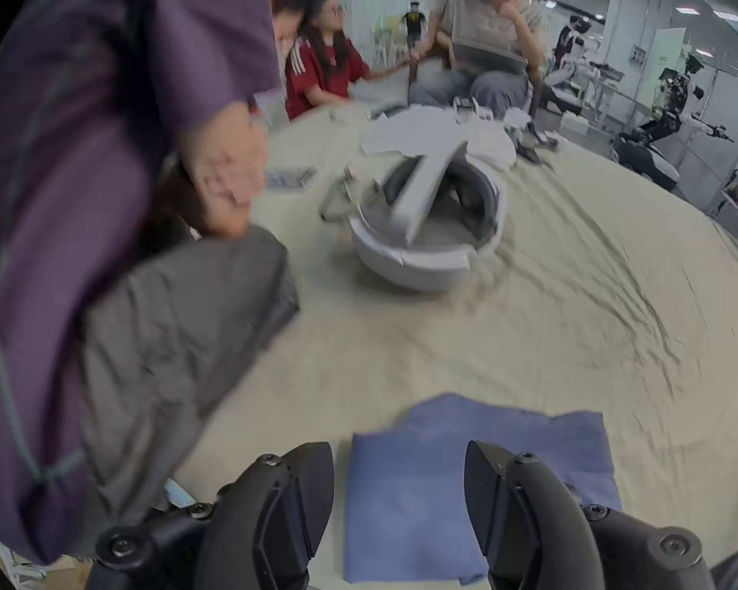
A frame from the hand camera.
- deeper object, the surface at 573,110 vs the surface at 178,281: the surface at 573,110
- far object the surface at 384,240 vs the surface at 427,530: the surface at 384,240
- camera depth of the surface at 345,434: 25.7 cm
